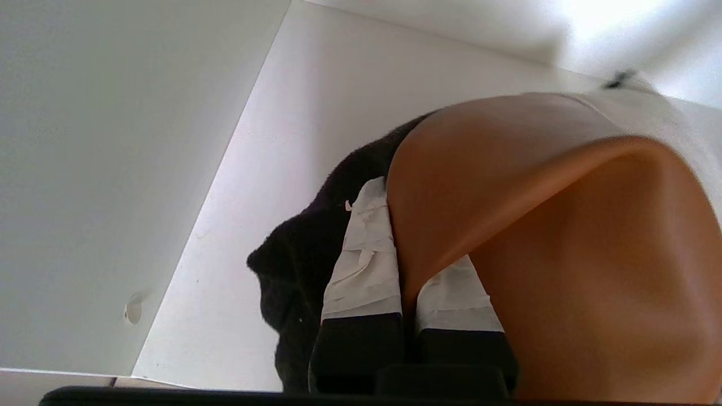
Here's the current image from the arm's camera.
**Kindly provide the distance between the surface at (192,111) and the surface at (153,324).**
Around 17.2 centimeters.

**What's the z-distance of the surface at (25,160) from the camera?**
Roughly 13.5 centimeters from the viewpoint.

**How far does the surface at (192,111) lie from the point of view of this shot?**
Depth: 24.9 centimeters.

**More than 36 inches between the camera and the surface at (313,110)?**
No.

